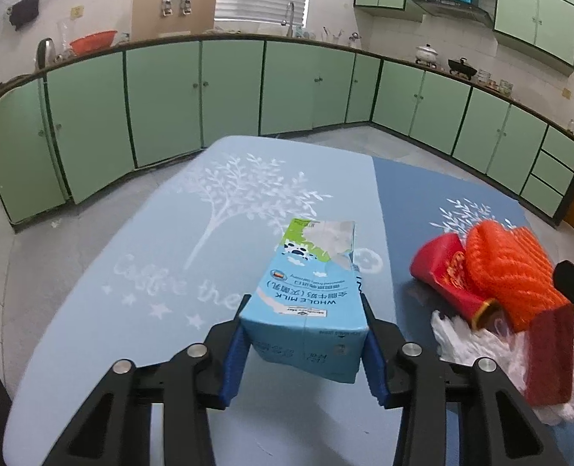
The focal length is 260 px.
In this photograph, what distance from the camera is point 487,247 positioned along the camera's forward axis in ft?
0.485

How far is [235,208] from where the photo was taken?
27.5cm

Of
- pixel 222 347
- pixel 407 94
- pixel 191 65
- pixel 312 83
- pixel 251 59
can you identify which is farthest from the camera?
pixel 407 94

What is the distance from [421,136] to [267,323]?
8.177 ft

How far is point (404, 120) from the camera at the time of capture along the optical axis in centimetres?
212.2

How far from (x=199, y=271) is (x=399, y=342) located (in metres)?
0.168

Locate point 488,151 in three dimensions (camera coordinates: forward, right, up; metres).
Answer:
(1.593, 1.637, 0.675)

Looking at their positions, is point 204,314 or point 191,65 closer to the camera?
point 204,314

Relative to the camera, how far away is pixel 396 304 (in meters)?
0.191

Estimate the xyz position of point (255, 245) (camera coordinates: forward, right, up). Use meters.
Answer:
(0.234, -0.028, -0.011)

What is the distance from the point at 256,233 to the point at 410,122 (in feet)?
7.906

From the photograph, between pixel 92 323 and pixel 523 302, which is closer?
pixel 523 302

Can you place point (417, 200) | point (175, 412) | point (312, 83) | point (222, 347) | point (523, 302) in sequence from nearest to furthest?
1. point (175, 412)
2. point (222, 347)
3. point (523, 302)
4. point (417, 200)
5. point (312, 83)

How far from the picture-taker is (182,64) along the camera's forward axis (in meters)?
1.121

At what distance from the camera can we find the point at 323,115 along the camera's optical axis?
1.984 m

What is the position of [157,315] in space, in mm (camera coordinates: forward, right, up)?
(168, -96, -60)

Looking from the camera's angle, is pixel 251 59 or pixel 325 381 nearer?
pixel 325 381

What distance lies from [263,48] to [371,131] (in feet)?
4.438

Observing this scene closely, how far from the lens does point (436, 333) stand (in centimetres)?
14.1

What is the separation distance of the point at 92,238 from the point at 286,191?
1.078 metres

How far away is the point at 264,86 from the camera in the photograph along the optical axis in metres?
1.521

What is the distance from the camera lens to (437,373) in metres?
0.058

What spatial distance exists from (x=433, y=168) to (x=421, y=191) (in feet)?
5.733
